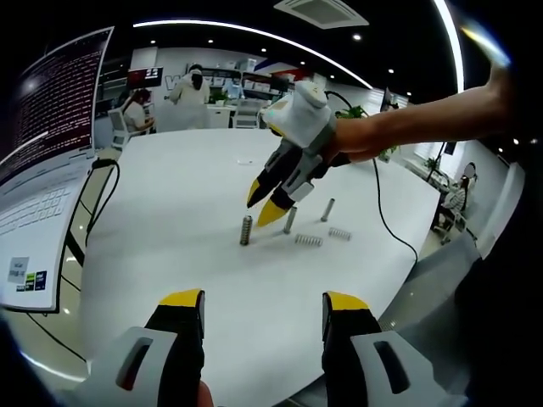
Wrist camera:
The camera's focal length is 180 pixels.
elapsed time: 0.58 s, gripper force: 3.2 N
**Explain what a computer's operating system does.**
An operating system manages a computer's hardware and lets other programs run on it.

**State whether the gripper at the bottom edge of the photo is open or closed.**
The gripper is open.

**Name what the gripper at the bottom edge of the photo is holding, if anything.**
Nothing

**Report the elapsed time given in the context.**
The elapsed time is 0.58 s.

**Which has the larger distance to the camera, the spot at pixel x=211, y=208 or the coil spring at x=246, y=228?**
The spot at pixel x=211, y=208.

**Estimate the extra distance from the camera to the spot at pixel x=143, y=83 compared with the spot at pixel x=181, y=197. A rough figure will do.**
150 cm.

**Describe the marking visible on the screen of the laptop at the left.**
Rows of small text on a dark background

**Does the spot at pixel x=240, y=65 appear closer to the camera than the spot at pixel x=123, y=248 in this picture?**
No.

